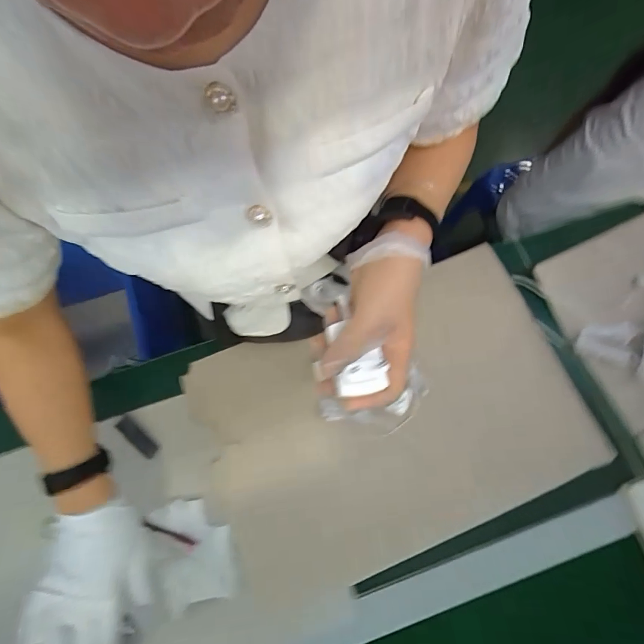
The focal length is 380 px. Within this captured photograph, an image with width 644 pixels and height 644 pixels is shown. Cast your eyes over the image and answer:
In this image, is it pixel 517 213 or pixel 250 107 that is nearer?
pixel 250 107

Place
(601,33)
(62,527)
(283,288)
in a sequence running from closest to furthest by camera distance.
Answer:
1. (283,288)
2. (62,527)
3. (601,33)

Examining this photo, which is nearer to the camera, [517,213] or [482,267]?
[482,267]

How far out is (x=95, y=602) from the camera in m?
0.370

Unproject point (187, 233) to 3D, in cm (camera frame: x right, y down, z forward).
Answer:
(-9.3, -6.1, 26.2)

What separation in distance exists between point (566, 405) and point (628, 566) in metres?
0.262

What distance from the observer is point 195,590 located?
47.1 cm

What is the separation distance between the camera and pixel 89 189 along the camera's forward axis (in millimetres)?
233

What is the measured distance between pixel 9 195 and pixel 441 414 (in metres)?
0.582

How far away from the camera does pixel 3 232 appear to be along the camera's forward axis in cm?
24.0

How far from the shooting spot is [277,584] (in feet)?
1.856

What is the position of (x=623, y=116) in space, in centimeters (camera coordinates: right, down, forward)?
(49.7, -34.0, 62.4)

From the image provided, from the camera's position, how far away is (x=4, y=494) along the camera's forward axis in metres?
0.541

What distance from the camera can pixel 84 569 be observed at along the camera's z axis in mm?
369

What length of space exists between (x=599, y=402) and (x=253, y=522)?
0.559 meters

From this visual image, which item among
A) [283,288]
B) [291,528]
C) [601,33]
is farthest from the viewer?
[601,33]

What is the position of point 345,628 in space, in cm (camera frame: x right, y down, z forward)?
(3.3, 43.5, 53.8)

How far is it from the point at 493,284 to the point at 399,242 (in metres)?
0.385

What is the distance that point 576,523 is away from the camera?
1.845 ft

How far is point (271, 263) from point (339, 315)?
0.071m

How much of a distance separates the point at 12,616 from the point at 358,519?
0.489m

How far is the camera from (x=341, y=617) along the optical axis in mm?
545

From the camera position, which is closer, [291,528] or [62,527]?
[62,527]
